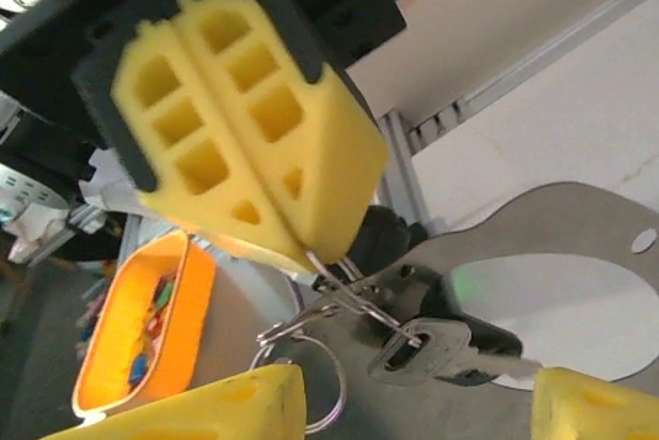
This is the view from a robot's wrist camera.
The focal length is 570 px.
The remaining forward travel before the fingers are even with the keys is 4.3 centimetres.
